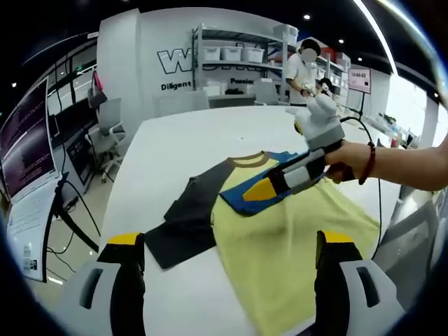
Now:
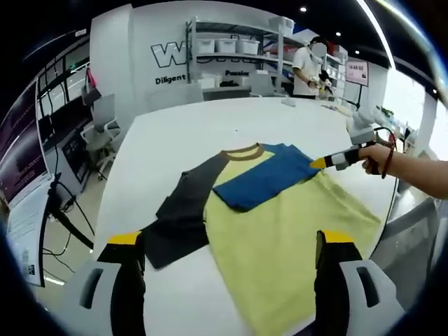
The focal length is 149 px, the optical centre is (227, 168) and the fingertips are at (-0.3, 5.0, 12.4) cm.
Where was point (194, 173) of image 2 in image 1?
[201, 179]
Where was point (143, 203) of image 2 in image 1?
[150, 206]
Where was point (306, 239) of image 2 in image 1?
[309, 242]
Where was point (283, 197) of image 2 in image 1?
[287, 202]
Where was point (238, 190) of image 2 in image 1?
[244, 195]
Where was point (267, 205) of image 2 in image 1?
[272, 210]
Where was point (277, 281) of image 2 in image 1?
[281, 281]
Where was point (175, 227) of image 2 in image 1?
[183, 229]
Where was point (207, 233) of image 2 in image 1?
[214, 235]
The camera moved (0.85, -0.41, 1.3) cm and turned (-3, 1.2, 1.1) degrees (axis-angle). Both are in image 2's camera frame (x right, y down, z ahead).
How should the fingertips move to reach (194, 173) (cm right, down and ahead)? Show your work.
In image 1: (201, 179)
Lens distortion: small
With the camera's turn undone = (201, 179) rotated by (3, -1.2, -1.1) degrees = (198, 172)
Shift in x = 198 - 194 = 4 px, too small to triangulate
Depth: about 35.8 cm
Right of the camera: about -8.1 cm
Down from the camera: about 1.4 cm
From the fingertips = (right, down, depth) - fingertips = (-8.1, 1.4, 35.8) - (-0.3, 5.0, 12.4) = (-7.8, -3.6, 23.4) cm
Is that point where the fingertips would close? no
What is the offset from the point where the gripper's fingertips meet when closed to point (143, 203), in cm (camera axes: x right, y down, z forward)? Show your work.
In image 1: (150, 206)
Lens distortion: too large to triangulate
Depth: about 28.5 cm
Right of the camera: about -18.4 cm
Down from the camera: about 7.8 cm
From the fingertips = (right, down, depth) - fingertips = (-18.4, 7.8, 28.5) - (-0.3, 5.0, 12.4) = (-18.1, 2.8, 16.1) cm
Is that point where the fingertips would close? no
